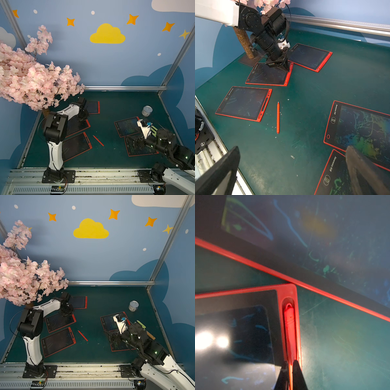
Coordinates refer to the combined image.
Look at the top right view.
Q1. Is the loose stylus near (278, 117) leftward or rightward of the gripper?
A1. Left

